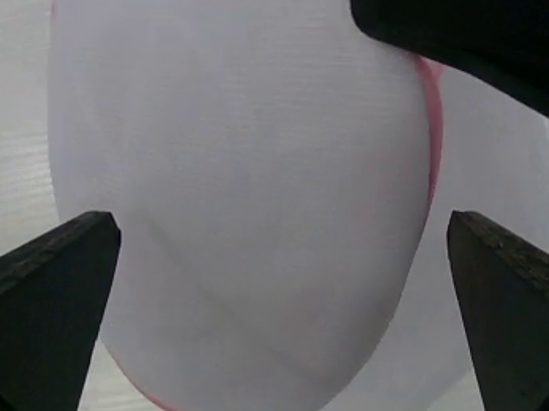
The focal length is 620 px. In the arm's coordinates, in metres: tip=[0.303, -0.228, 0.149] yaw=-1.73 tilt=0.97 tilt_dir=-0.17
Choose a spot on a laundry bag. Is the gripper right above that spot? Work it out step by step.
Laundry bag: pixel (257, 141)
Where the gripper would land: (280, 224)
Gap right in the picture ≈ -0.005 m
Gap up in the picture ≈ 0.018 m
Picture right, in the arm's axes = (cos(yaw), sin(yaw)) = (cos(-1.73), sin(-1.73)) = (-0.159, -0.987)
Picture up, in the arm's axes = (-sin(yaw), cos(yaw)) = (0.987, -0.159)
Move = gap right × picture right + gap up × picture up = -0.005 × (-0.159, -0.987) + 0.018 × (0.987, -0.159) = (0.019, 0.002) m
New position = tip + move = (0.303, -0.228) + (0.019, 0.002) = (0.322, -0.226) m
Distance to move = √(0.019² + 0.002²) = 0.019 m
Lined up (within 0.02 m)? 0.019 < 0.02, so yes
